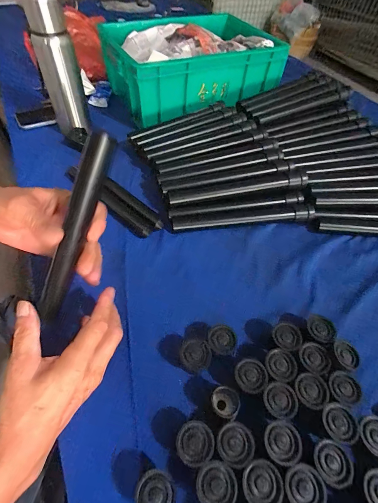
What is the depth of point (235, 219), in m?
0.45
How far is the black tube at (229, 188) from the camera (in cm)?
47.1
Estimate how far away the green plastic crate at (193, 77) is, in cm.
69.0
